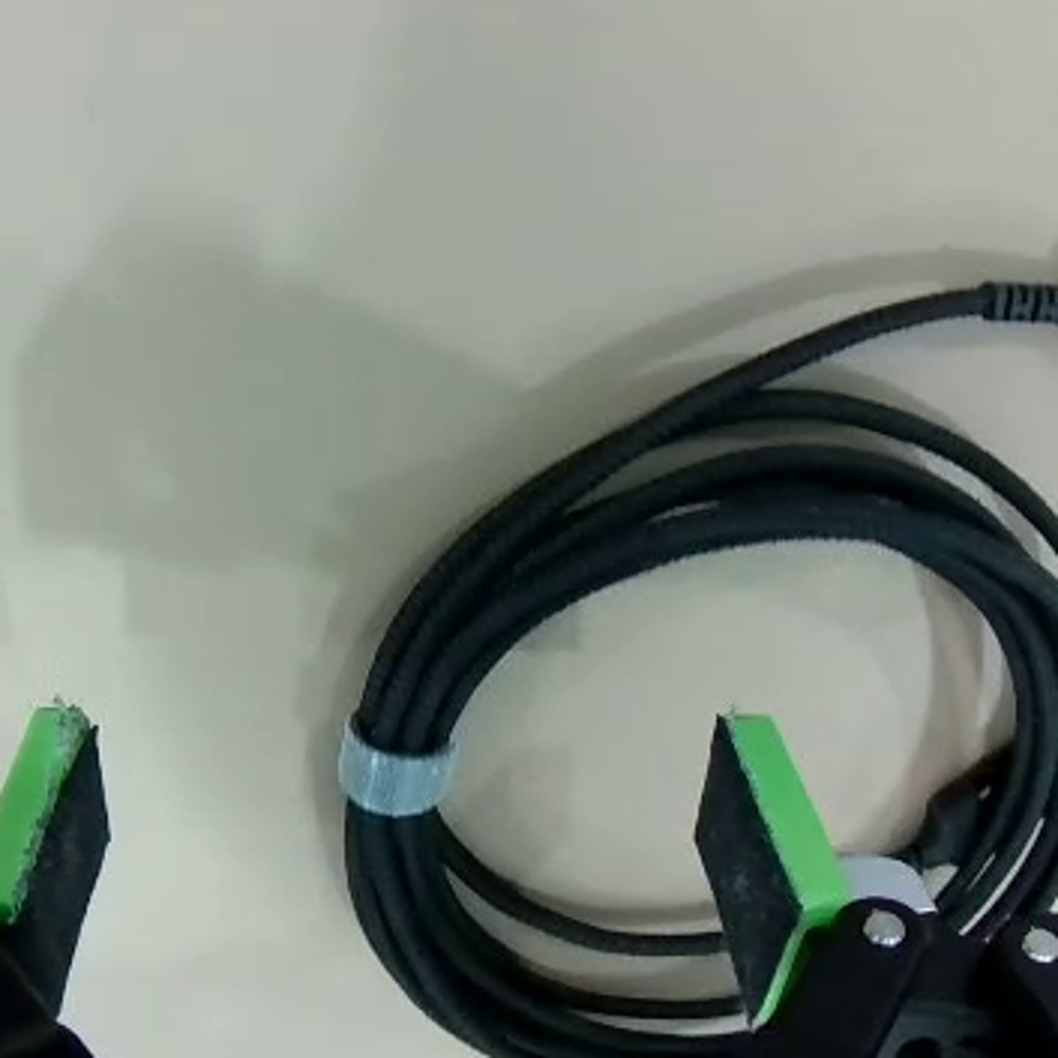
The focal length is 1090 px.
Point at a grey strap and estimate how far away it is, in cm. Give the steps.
Location: (385, 783)
Edge pixels: (340, 761), (448, 788)
Apparent span = sqrt((448 - 340)^2 + (788 - 761)^2) = 111 px
Physical span: about 1.7 cm
Depth = focal length * physical span / apparent span = 1090 * 1.7 / 111 = 16.7 cm
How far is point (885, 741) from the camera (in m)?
0.177
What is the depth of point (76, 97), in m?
0.147
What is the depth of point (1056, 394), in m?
0.158
